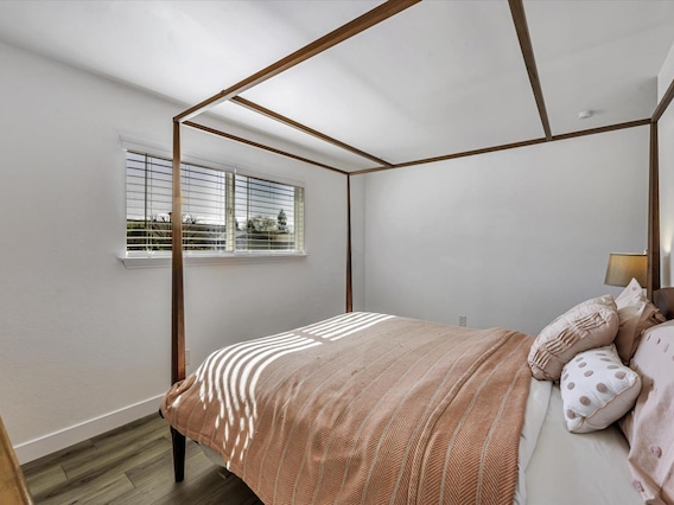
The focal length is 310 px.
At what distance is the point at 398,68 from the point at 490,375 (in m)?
1.83

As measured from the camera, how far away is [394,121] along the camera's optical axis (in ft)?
9.14

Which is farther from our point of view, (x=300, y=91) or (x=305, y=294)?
(x=305, y=294)

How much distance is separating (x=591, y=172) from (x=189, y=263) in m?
3.75

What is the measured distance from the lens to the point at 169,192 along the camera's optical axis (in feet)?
8.22

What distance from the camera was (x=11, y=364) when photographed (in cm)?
185

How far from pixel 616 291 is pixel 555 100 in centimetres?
188

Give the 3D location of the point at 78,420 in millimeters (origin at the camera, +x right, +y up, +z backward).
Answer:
(-1672, -1089, -2066)

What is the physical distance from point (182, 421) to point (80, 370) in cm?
103

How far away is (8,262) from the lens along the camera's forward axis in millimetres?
1830

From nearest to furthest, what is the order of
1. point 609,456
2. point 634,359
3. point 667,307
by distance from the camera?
point 609,456 < point 634,359 < point 667,307

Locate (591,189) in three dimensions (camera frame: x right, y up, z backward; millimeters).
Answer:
(2419, 603, -2906)

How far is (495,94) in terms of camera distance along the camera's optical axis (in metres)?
2.27

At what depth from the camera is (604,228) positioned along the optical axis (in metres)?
2.85

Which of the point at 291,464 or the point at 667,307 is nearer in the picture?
the point at 291,464

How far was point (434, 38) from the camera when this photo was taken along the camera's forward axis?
1.69 m

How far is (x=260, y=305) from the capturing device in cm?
315

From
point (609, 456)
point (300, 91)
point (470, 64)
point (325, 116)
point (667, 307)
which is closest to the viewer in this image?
point (609, 456)

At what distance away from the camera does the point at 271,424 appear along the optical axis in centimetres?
126

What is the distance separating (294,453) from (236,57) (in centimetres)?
211

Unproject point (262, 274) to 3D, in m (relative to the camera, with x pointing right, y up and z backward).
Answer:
(-0.75, -0.22, -3.19)

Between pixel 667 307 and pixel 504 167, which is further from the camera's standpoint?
pixel 504 167

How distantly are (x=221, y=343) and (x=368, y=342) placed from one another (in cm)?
155
